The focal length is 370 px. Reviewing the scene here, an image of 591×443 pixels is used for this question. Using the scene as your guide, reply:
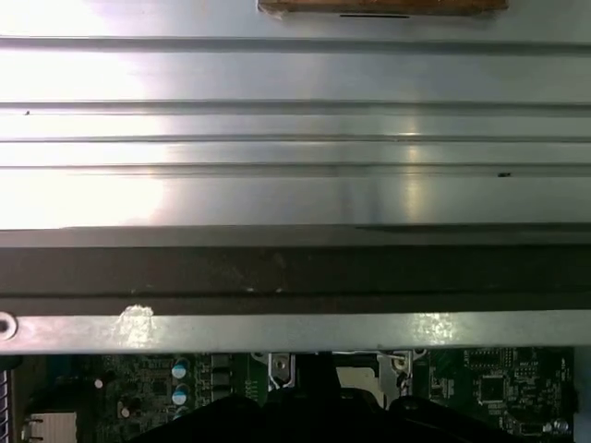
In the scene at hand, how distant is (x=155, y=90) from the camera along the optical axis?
23.2 centimetres

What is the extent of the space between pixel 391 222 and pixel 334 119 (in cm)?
7.8

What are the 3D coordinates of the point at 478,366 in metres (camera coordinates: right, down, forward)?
(0.111, 0.085, 0.217)

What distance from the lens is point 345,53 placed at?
0.768 feet

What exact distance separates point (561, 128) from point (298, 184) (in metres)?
0.182

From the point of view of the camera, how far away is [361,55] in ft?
0.769

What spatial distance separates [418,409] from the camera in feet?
0.336

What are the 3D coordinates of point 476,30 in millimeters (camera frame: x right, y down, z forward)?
(120, -127, 237)

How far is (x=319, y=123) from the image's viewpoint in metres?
0.238

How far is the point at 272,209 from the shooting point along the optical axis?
24.4 cm

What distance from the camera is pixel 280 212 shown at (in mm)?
245

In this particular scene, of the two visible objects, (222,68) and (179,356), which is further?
(222,68)

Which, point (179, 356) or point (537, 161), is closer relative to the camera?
point (179, 356)

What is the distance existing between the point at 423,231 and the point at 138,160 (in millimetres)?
194

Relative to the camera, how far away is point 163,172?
0.788ft

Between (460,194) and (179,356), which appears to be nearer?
(179,356)

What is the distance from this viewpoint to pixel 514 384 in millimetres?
218

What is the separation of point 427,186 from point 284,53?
12.8 centimetres

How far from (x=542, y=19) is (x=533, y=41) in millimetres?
15

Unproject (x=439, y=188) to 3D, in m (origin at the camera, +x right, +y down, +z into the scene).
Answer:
(0.098, -0.025, 0.247)
